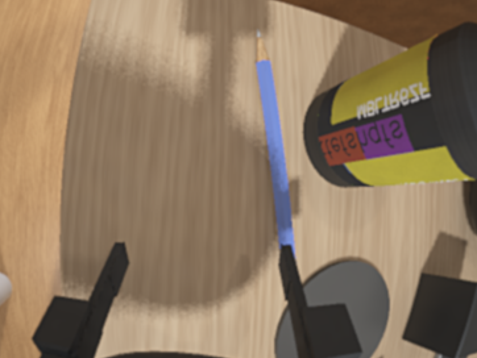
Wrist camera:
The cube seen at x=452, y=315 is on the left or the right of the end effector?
Right.
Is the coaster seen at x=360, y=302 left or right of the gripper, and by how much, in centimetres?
9.4 centimetres to the right.
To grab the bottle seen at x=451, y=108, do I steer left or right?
Right.
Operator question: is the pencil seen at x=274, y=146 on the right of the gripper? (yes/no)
Yes.
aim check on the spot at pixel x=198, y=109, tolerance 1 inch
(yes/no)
No.
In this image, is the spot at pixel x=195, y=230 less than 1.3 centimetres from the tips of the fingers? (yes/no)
No.
